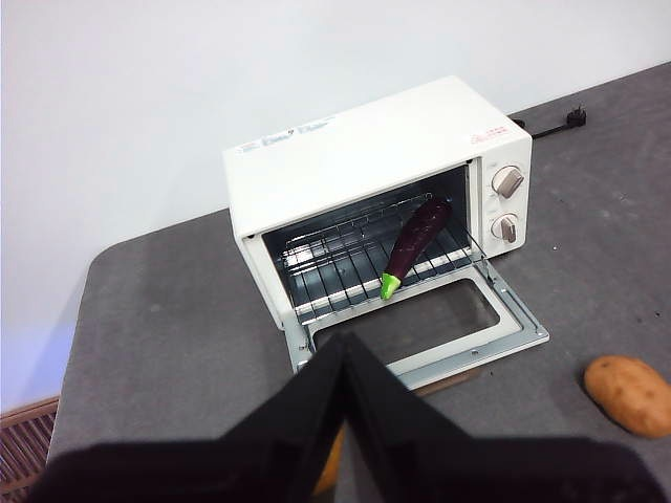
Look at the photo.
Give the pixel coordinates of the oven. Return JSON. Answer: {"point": [356, 147]}
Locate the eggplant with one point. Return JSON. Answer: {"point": [416, 239]}
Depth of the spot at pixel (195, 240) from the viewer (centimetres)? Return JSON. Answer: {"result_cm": 88.9}
